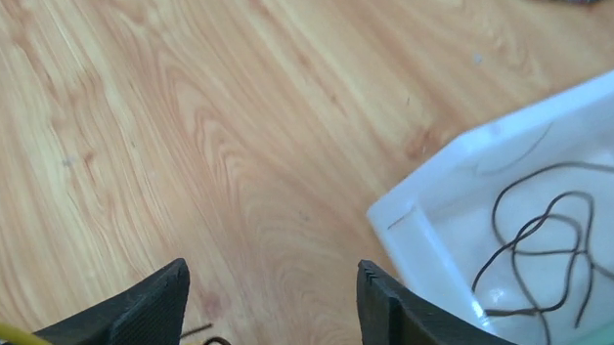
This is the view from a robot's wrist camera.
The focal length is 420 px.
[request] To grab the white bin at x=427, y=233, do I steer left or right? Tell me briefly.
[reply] Relative to the end effector, the white bin at x=427, y=233 falls on the right.
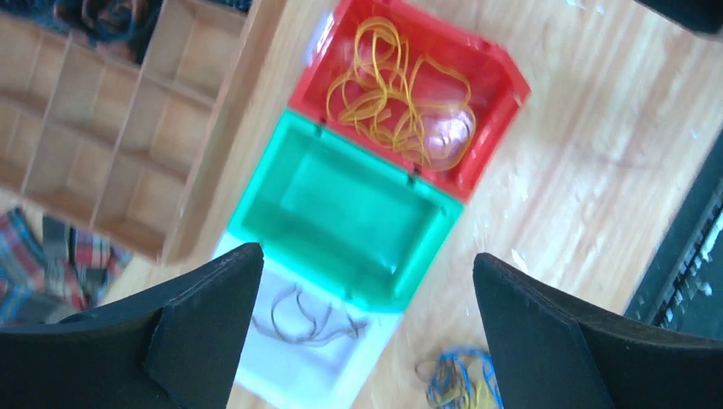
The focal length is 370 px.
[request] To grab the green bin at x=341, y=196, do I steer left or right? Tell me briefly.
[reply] Relative to the end effector, the green bin at x=341, y=196 falls on the left.
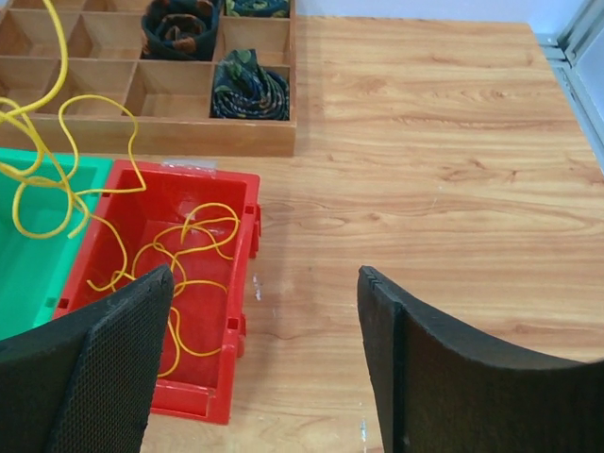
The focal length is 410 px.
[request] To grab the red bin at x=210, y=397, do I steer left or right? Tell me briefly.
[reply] Relative to the end effector, the red bin at x=210, y=397 falls on the left.
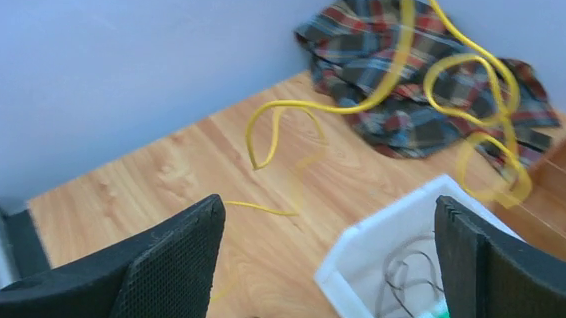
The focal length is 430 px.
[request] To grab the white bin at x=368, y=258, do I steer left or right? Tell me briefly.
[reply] Relative to the end effector, the white bin at x=368, y=258 falls on the right.
